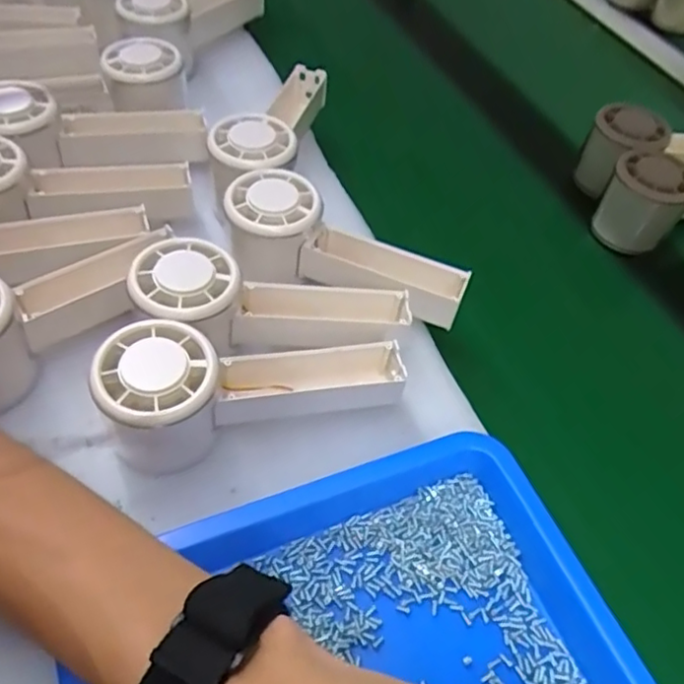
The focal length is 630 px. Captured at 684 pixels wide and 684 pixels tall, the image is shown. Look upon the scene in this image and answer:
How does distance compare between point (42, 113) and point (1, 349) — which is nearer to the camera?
point (1, 349)

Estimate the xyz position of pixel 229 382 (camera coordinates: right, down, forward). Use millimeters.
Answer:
(-58, 21, 324)

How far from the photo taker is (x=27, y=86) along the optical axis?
41.5 cm

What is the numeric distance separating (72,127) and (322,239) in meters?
0.188

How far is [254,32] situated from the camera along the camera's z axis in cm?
58.2

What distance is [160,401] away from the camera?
0.287 meters

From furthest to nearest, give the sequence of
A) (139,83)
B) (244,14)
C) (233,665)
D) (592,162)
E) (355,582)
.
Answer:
(244,14)
(592,162)
(139,83)
(355,582)
(233,665)

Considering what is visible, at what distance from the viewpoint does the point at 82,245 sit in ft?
1.181

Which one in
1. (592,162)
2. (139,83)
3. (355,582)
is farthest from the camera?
(592,162)

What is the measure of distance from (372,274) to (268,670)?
9.25 inches

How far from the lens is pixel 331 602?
0.291 m

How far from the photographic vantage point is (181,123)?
44.4 centimetres

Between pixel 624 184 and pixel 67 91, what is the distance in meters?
0.389

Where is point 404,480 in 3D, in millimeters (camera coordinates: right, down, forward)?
(31, 69, 318)

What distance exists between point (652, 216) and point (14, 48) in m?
0.488

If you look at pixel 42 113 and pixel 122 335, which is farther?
pixel 42 113

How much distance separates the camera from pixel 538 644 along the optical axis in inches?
11.31

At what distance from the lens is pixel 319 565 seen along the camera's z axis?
300 mm

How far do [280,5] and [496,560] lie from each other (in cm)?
51.1

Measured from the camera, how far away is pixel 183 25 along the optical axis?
0.514 m

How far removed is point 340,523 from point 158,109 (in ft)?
1.038

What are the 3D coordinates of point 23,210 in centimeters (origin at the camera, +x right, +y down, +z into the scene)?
(-18.7, -7.7, 37.3)

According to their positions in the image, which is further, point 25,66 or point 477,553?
point 25,66
